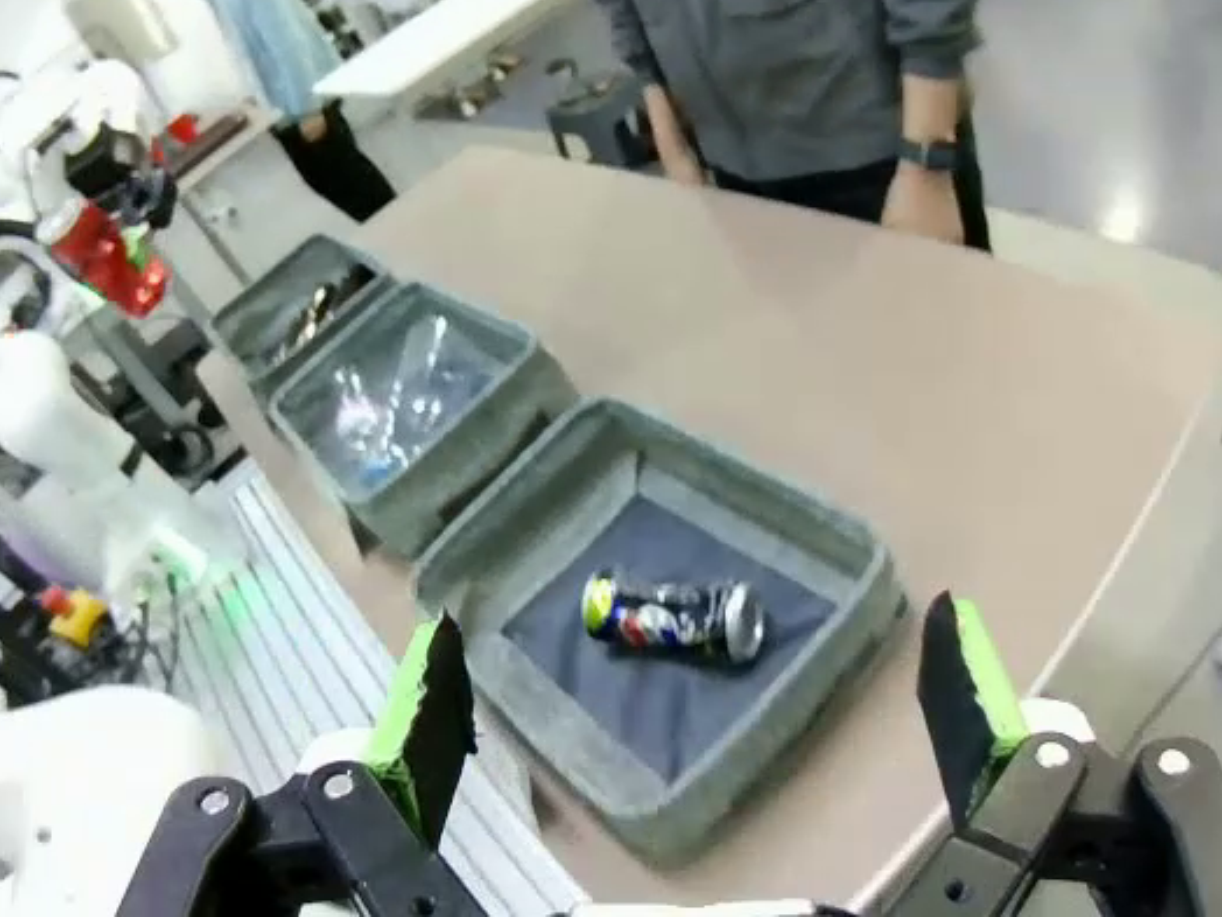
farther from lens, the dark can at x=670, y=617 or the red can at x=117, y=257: The red can.
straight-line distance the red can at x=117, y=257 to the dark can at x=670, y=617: 53 cm.
